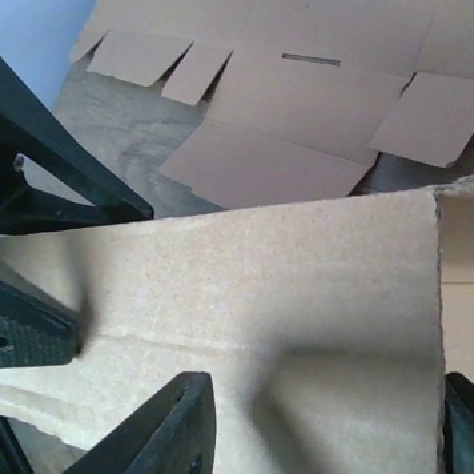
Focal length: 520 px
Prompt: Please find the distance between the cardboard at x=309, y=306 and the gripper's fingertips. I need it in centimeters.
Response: 1.8

